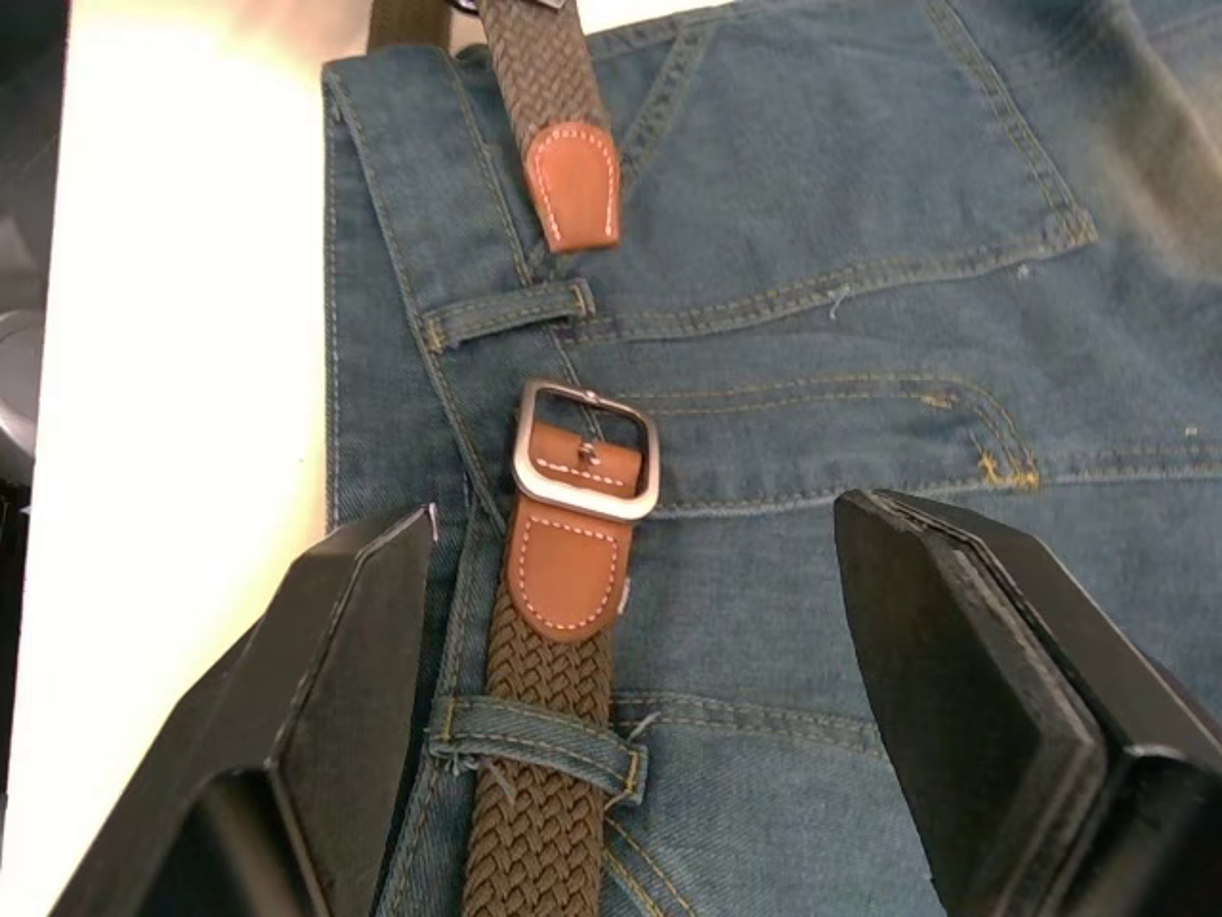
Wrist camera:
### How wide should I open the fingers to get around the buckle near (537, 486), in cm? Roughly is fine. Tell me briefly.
Somewhere near 3 centimetres.

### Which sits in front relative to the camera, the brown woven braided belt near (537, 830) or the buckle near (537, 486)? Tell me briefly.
The brown woven braided belt sits closer.

